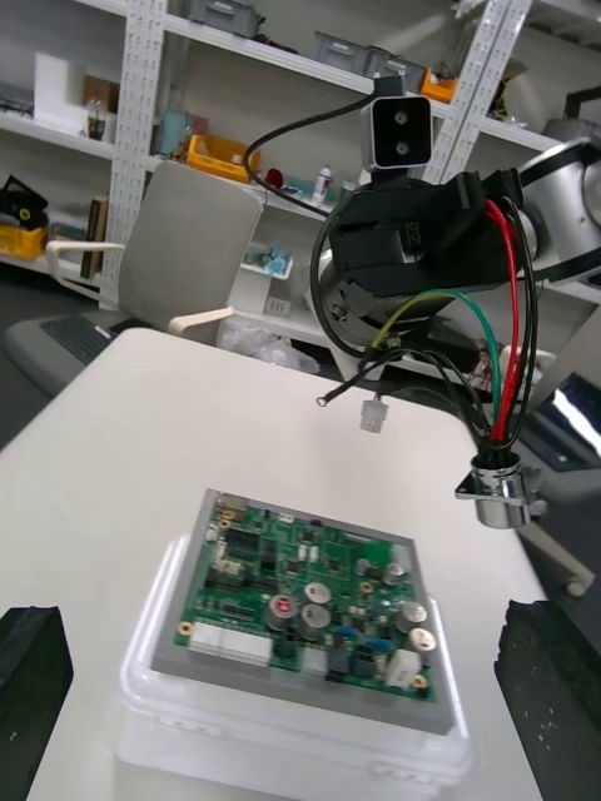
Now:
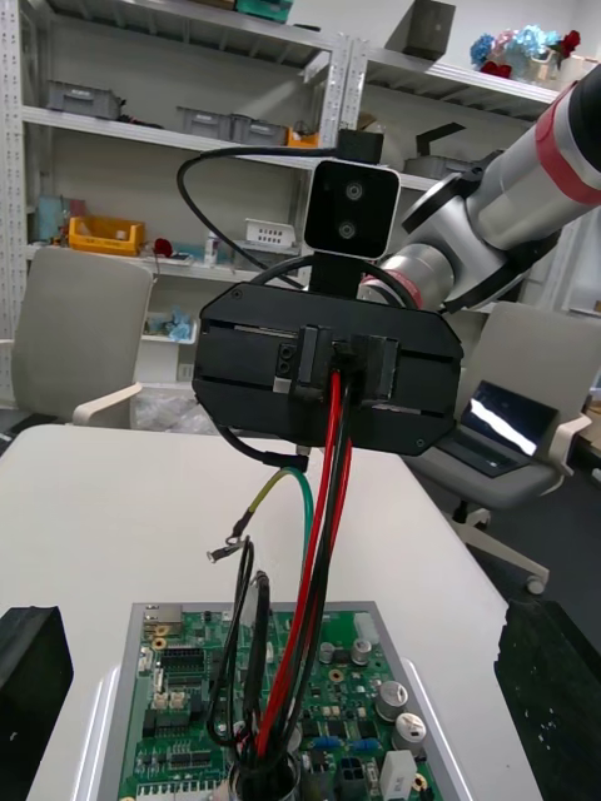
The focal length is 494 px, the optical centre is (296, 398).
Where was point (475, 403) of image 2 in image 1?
[558, 394]
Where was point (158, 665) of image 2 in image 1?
[222, 539]
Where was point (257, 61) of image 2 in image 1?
out of view
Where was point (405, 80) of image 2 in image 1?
[570, 26]
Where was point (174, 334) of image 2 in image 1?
[269, 267]
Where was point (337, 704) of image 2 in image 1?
[363, 607]
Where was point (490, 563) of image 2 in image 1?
[536, 555]
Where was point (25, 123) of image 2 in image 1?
[166, 32]
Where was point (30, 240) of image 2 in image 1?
[152, 152]
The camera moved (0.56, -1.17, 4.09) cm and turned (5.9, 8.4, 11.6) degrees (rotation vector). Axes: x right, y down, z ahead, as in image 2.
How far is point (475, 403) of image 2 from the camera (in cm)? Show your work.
Same point in image 1: (558, 394)
Lens distortion: small
Corrected for the turn = (558, 394) rotated by (-5.9, -8.4, -11.6) degrees = (471, 401)
Parallax in x = 471 - 475 = -4 px, too small to triangulate
Estimated depth: about 190.4 cm
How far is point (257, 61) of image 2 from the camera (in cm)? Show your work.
Same point in image 1: out of view, so can't triangulate
Estimated depth: about 262.2 cm
